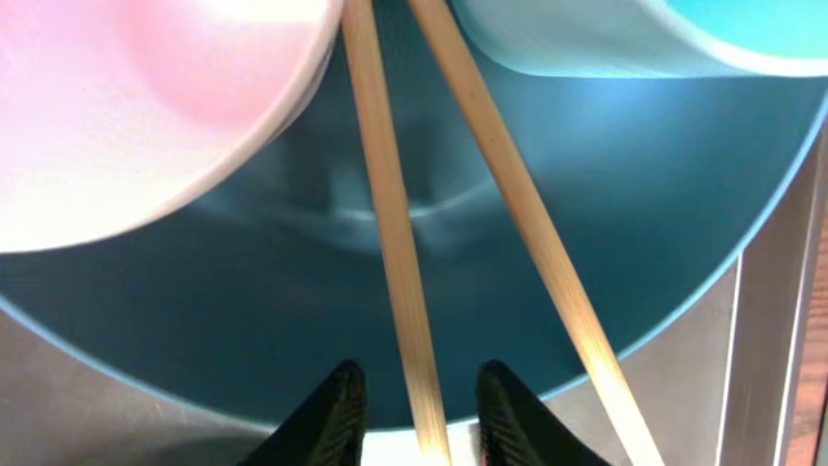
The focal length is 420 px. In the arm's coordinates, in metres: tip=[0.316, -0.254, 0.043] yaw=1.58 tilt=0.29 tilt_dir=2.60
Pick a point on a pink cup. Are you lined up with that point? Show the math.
Pink cup: pixel (131, 118)
Going straight down, the gripper lands at: (412, 382)
Offset right in the image ~ -0.037 m
Offset up in the image ~ 0.055 m
Image right, in the arm's axes = (cos(yaw), sin(yaw)) = (cos(1.58), sin(1.58)) = (-0.009, 1.000)
Image up, in the arm's axes = (-sin(yaw), cos(yaw)) = (-1.000, -0.009)
Move = offset right * image right + offset up * image up = -0.037 * (-0.009, 1.000) + 0.055 * (-1.000, -0.009) = (-0.055, -0.037) m
New position = tip + move = (0.316, -0.254) + (-0.055, -0.037) = (0.261, -0.291) m
Length of the move = sqrt((-0.055)**2 + (-0.037)**2) = 0.066 m
Lined up (within 0.02 m)? 0.066 >= 0.02, so no
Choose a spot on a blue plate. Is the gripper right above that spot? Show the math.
Blue plate: pixel (298, 285)
Going straight down, the gripper lands at: (412, 382)
Offset right in the image ~ -0.028 m
Offset up in the image ~ 0.012 m
Image right, in the arm's axes = (cos(yaw), sin(yaw)) = (cos(1.58), sin(1.58)) = (-0.009, 1.000)
Image up, in the arm's axes = (-sin(yaw), cos(yaw)) = (-1.000, -0.009)
Move = offset right * image right + offset up * image up = -0.028 * (-0.009, 1.000) + 0.012 * (-1.000, -0.009) = (-0.012, -0.028) m
New position = tip + move = (0.316, -0.254) + (-0.012, -0.028) = (0.304, -0.282) m
Length of the move = sqrt((-0.012)**2 + (-0.028)**2) = 0.030 m
Lined up (within 0.02 m)? 0.030 >= 0.02, so no
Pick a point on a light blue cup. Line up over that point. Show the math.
Light blue cup: pixel (621, 40)
Going straight down, the gripper lands at: (412, 382)
Offset right in the image ~ 0.025 m
Offset up in the image ~ 0.067 m
Image right, in the arm's axes = (cos(yaw), sin(yaw)) = (cos(1.58), sin(1.58)) = (-0.009, 1.000)
Image up, in the arm's axes = (-sin(yaw), cos(yaw)) = (-1.000, -0.009)
Move = offset right * image right + offset up * image up = 0.025 * (-0.009, 1.000) + 0.067 * (-1.000, -0.009) = (-0.067, 0.024) m
New position = tip + move = (0.316, -0.254) + (-0.067, 0.024) = (0.249, -0.230) m
Length of the move = sqrt((-0.067)**2 + 0.024**2) = 0.071 m
Lined up before moving (within 0.02 m)? 0.071 >= 0.02, so no
